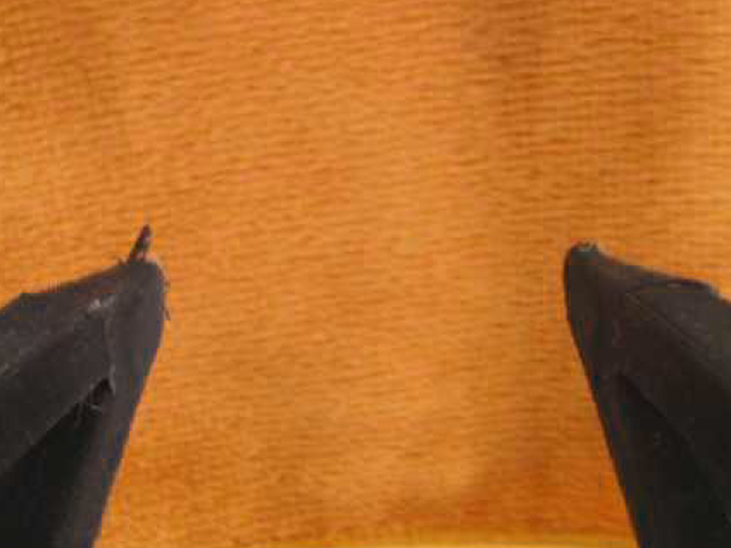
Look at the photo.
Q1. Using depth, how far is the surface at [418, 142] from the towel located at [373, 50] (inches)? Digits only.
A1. 0.7

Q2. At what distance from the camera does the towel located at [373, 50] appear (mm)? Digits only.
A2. 185

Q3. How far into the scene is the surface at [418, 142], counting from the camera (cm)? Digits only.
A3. 19.0

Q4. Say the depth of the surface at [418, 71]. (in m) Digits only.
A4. 0.186

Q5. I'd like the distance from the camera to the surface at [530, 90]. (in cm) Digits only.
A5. 18.6

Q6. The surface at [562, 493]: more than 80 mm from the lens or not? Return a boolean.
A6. true

